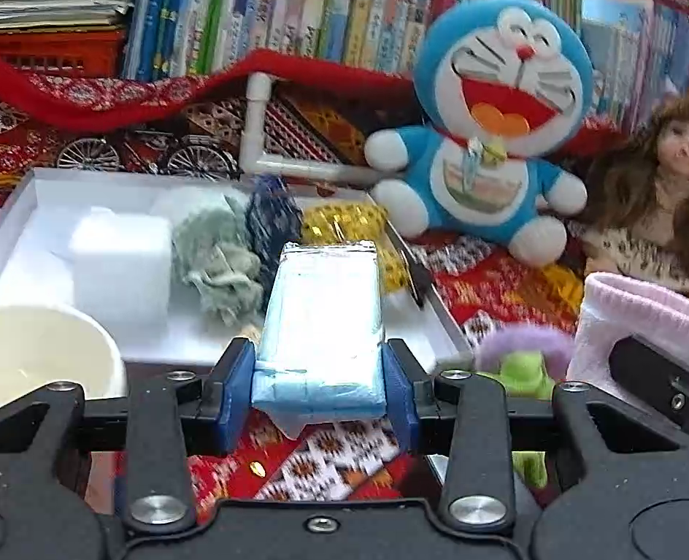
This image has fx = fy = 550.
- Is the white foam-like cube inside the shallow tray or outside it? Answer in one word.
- Inside
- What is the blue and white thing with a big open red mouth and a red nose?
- It is a plush toy of the cartoon cat Doraemon.
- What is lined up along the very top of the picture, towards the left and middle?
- It is a row of books standing upright.
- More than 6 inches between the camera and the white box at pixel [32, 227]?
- Yes
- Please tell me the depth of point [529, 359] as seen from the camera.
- From the lens, point [529, 359] is about 10.8 inches away.
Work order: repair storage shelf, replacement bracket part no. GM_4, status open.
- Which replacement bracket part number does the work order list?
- The work order lists part number GM_4.
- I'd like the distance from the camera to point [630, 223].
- Looking through the camera, point [630, 223] is about 20.8 inches away.
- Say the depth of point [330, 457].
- Point [330, 457] appears at a camera distance of 10.8 inches.
